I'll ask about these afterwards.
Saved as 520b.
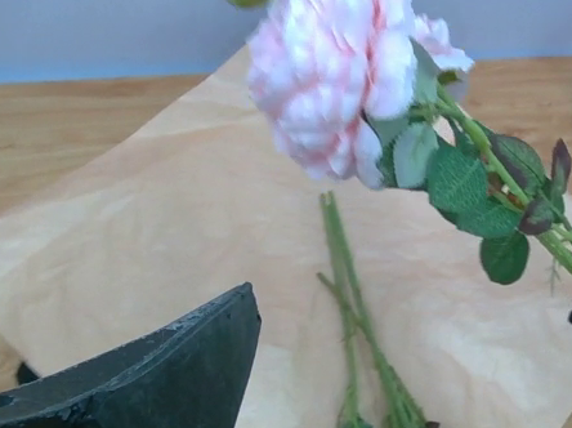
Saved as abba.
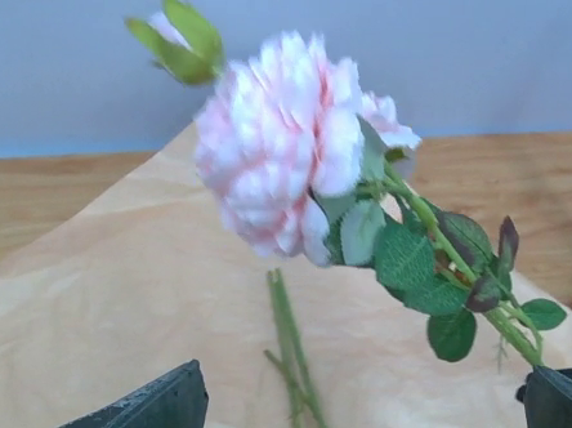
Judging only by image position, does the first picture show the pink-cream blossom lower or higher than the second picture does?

Higher.

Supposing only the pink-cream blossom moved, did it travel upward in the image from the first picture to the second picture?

No.

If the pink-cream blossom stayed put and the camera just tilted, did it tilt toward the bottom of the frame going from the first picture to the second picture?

No.

